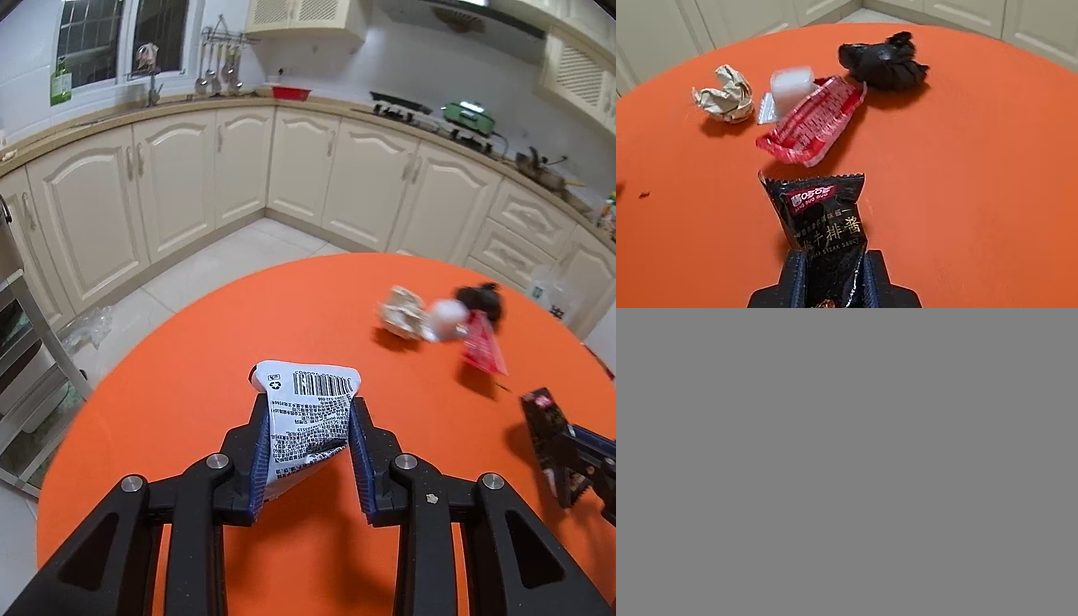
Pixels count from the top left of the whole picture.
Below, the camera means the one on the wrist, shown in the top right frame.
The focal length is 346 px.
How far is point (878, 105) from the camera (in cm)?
20.3
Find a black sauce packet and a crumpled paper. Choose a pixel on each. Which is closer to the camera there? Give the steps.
Black sauce packet: at (823, 218), depth ≈ 12.4 cm
Crumpled paper: at (726, 95), depth ≈ 20.1 cm
Depths: 12.4 < 20.1
Closer to the camera: black sauce packet
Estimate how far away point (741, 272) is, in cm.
15.1
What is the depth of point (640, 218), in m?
0.181
